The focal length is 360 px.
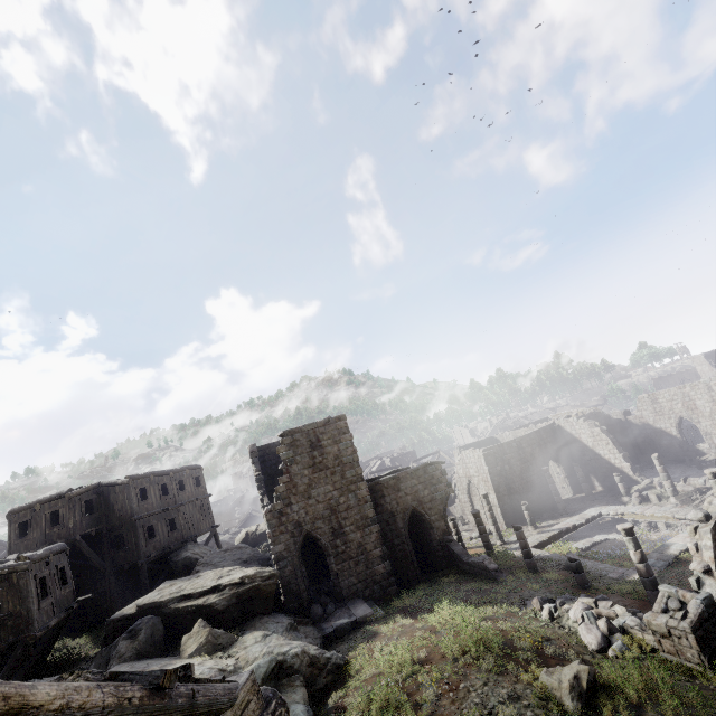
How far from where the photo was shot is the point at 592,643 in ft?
39.6

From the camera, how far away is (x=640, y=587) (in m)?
16.1

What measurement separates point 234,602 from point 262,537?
19334 mm

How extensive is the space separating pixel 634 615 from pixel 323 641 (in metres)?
12.5

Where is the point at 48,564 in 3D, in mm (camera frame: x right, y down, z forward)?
(-14500, 9675, 16781)

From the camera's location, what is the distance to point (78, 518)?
76.9 ft

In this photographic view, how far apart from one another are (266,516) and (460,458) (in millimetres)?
22582

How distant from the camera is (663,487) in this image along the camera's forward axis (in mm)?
27766

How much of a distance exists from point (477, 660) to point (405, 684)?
238 cm

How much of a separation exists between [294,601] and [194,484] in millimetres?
17920

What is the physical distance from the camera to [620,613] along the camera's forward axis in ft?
43.9

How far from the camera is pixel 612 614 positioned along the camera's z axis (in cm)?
1330

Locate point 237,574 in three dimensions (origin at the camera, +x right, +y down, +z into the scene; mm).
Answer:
(-6099, 10979, 18156)

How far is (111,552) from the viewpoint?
2434 cm

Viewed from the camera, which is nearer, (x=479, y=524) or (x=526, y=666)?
(x=526, y=666)

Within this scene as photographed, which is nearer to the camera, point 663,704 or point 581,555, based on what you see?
point 663,704

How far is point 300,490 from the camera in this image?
2042 cm

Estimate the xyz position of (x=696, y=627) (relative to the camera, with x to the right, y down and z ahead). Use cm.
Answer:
(984, 782, 1041)

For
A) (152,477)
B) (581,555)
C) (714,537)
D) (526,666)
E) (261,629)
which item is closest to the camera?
(526,666)

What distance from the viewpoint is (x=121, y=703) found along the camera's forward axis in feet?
8.69

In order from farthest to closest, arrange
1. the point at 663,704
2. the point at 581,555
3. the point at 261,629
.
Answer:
the point at 581,555 > the point at 261,629 > the point at 663,704

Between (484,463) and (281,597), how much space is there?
20.8 meters

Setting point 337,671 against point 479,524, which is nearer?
point 337,671
